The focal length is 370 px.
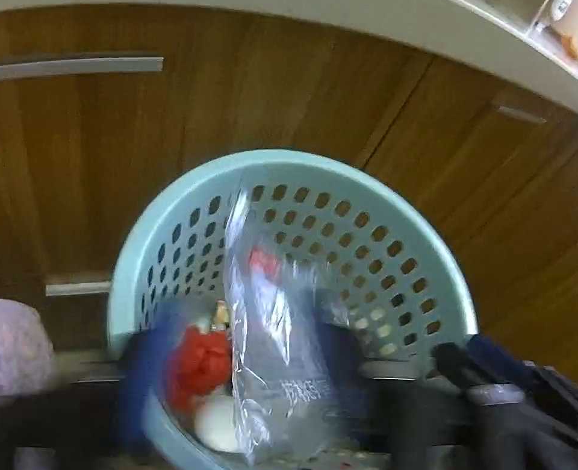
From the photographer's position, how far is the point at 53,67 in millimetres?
175

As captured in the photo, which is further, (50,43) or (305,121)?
(305,121)

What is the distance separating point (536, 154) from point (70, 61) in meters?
0.660

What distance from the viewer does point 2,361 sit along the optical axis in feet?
0.467

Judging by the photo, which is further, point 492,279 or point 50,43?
point 492,279

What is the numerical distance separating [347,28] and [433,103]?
0.162 metres

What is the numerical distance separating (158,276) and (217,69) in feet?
0.510

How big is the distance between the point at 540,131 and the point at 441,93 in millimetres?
280

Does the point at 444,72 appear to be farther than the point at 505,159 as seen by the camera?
No

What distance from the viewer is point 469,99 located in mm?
351

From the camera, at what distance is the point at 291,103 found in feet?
0.938

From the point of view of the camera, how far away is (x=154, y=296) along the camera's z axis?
0.265 metres

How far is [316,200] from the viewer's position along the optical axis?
0.332 metres

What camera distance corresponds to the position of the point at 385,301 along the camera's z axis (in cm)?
35.7

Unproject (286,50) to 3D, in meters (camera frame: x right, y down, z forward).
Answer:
(0.001, -0.128, 0.237)

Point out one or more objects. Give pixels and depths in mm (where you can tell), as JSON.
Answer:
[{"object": "light blue perforated basket", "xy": [292, 167], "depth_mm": 302}, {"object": "clear plastic bag", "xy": [280, 354]}]

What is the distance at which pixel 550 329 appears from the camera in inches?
23.40

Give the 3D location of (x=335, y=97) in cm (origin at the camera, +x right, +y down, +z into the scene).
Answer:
(4.1, -11.4, 29.4)
